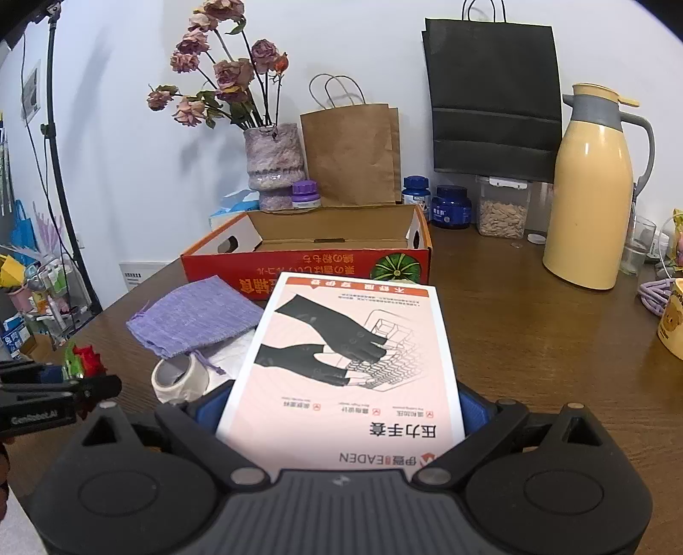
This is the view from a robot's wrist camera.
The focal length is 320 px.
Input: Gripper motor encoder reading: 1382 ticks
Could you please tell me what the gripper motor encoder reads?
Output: The gripper motor encoder reads 1382 ticks.
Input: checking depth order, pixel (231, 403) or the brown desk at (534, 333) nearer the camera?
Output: pixel (231, 403)
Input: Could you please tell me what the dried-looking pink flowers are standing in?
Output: The pink flowers are standing in a marbled vase.
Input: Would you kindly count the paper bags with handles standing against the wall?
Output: There are two paper bags with handles against the wall.
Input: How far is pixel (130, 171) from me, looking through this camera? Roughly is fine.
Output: 90 cm
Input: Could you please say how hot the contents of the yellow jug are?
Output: Sorry, the photo can't show that.
